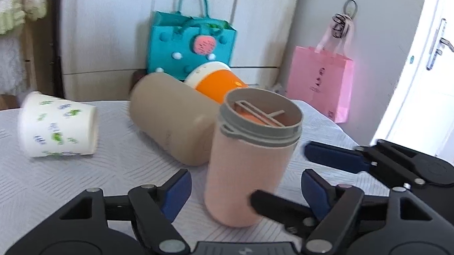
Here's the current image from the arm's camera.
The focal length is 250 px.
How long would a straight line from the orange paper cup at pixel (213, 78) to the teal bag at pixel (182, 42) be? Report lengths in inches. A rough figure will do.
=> 20 inches
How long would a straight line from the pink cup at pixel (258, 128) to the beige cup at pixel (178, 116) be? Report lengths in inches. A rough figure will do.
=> 4 inches
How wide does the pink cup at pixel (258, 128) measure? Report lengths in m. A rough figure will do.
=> 0.06 metres
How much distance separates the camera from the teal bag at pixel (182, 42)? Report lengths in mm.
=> 754 millimetres
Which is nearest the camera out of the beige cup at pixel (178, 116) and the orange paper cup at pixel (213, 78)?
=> the beige cup
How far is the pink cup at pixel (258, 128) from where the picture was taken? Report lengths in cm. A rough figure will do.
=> 15 centimetres
